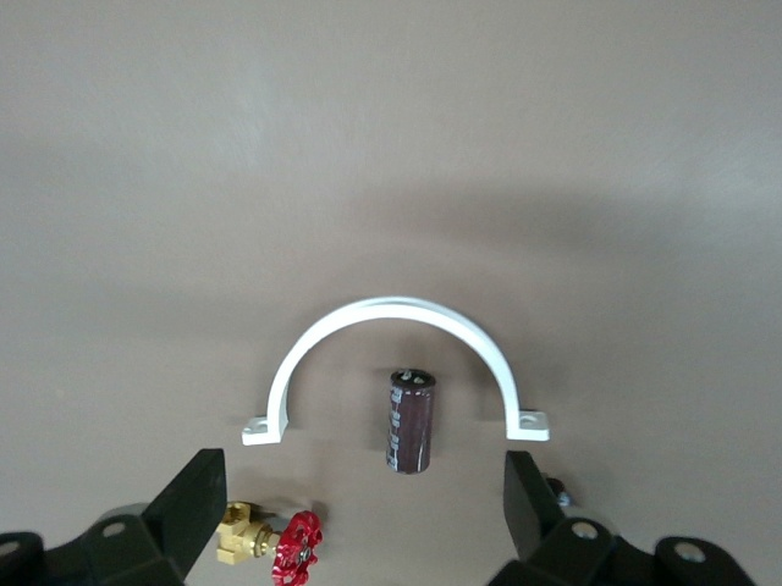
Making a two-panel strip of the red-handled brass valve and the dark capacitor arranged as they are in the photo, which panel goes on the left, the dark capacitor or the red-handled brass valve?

the red-handled brass valve

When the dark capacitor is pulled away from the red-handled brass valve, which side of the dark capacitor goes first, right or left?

right

